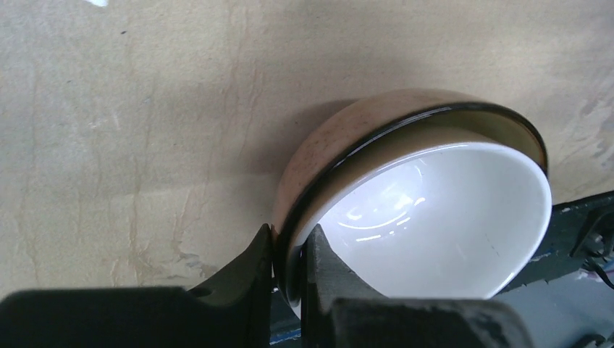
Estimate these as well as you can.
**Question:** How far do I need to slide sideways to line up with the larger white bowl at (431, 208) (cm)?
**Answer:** 7.8 cm right to line up with the larger white bowl at (431, 208).

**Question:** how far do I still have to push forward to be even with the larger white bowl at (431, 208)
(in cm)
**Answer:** Something like 2.8 cm.

